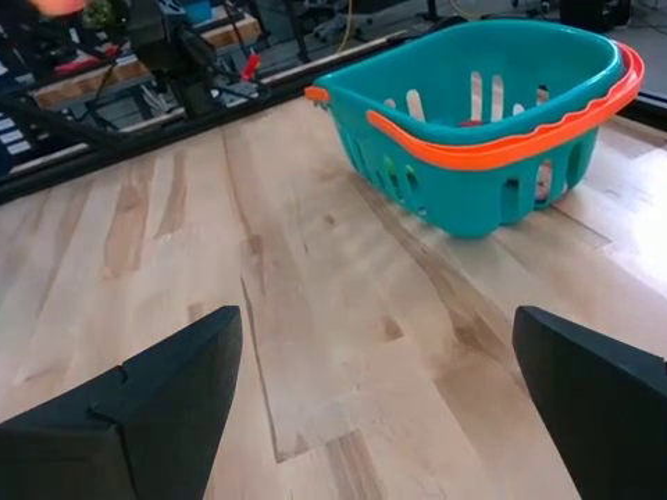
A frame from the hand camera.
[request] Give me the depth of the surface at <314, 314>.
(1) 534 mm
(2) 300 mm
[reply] 2
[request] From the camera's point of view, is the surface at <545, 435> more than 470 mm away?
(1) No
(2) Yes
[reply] 1
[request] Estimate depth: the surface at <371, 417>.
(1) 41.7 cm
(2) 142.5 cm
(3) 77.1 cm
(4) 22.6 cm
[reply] 4
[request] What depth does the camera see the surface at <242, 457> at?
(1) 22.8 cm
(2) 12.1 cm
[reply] 1
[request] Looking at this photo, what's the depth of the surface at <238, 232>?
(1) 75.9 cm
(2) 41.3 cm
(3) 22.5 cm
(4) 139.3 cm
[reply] 2
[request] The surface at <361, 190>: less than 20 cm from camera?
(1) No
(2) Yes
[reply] 1
